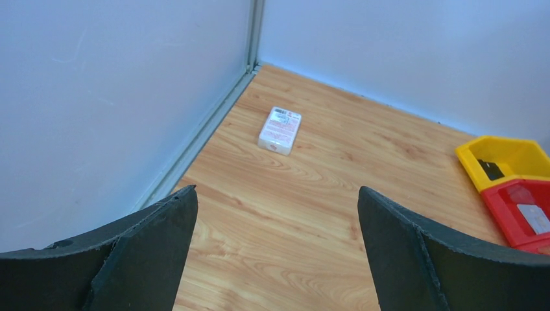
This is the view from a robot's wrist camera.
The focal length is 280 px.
Assess if the spot at (475,26) is at a larger distance from the camera than the spot at (480,93). Write 1 for yes and 0 for no. -> 0
Is the spot at (375,244) further away from the camera than the spot at (71,92)? Write 1 for yes and 0 for no. -> 0
Which one's nearer, the spot at (104,130) or the spot at (131,187)? -> the spot at (104,130)
From this vantage point, how far off is the spot at (294,284)? A rough figure will do. -> 42 centimeters
Between the spot at (104,130) and the spot at (480,93), how far is it? A rough figure will do. -> 82 centimeters
Kindly provide the distance between the spot at (294,284) and the spot at (375,244). A rough figure will do. -> 34 centimeters
